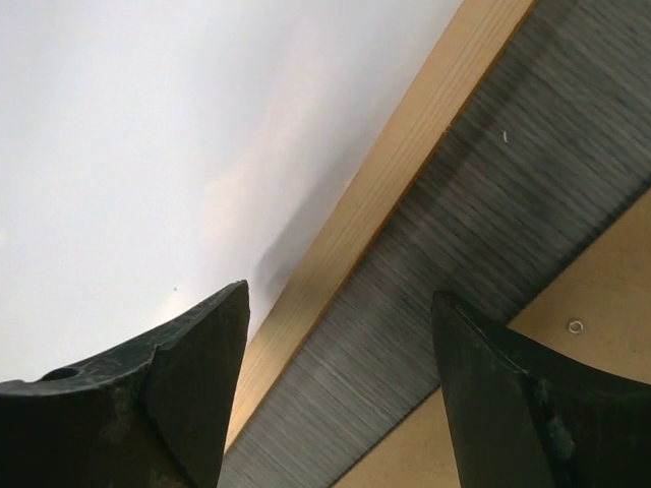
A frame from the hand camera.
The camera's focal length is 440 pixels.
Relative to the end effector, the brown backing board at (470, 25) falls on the right.
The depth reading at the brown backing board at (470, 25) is four inches.
